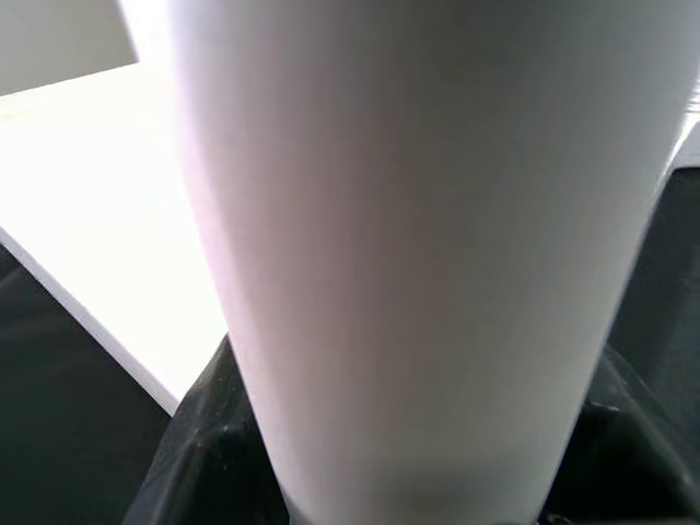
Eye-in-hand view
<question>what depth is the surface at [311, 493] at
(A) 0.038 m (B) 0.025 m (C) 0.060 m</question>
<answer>C</answer>
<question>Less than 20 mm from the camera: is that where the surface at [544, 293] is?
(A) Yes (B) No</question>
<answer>B</answer>
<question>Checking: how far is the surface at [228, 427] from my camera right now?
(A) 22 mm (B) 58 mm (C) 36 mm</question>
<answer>B</answer>
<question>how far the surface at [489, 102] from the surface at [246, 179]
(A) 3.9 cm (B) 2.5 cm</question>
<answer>B</answer>
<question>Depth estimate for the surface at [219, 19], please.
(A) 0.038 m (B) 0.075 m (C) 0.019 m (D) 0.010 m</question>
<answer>A</answer>
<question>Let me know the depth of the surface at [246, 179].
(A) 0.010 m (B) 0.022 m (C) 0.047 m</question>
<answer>C</answer>
